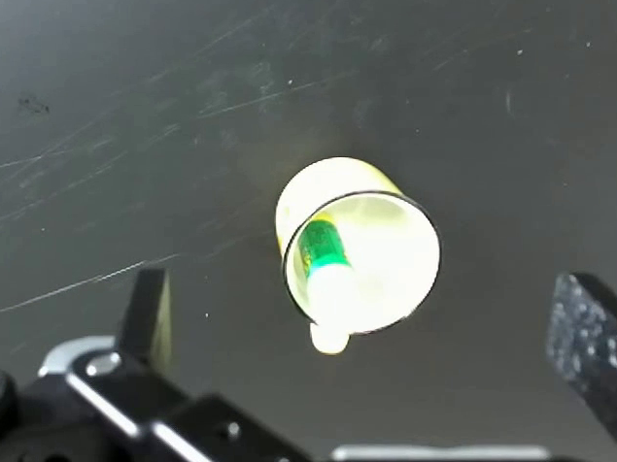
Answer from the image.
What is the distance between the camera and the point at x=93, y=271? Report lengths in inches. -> 19.6 in.
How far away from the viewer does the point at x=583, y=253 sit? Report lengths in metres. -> 0.553 m.
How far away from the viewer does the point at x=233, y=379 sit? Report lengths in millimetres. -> 552 mm.
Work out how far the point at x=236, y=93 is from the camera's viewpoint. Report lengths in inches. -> 18.3 in.
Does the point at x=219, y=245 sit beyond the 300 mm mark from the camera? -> Yes.
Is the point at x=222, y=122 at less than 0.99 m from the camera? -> Yes.
